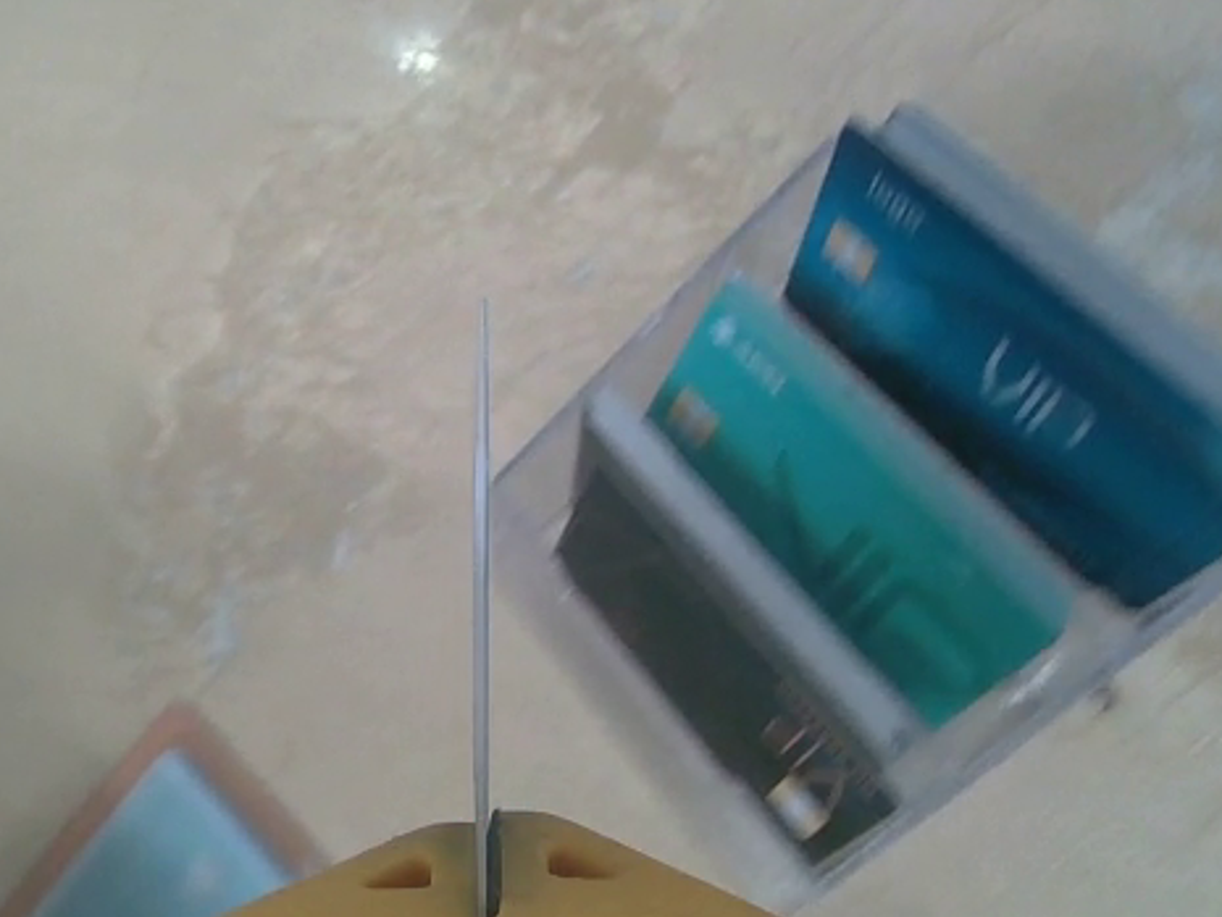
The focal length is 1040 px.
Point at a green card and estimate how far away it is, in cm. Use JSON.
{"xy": [850, 516], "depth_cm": 19.1}
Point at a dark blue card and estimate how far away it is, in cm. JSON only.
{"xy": [1047, 384], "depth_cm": 17.4}
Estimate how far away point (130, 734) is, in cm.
29.1
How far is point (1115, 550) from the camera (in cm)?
17.6
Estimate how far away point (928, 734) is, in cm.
18.5
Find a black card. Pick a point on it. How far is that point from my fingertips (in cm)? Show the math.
Where the fingertips would meet: pixel (495, 868), depth ≈ 9.4 cm
Black card: pixel (692, 634), depth ≈ 20.2 cm
Ahead = object depth - fingertip depth = 20.2 - 9.4 = 10.8 cm
Right of the fingertips ≈ 3.9 cm
Down from the fingertips ≈ -0.7 cm
Straight-line distance = √(ahead² + right² + down²) = √(10.8² + 3.9² + (-0.7)²) = 11.5 cm
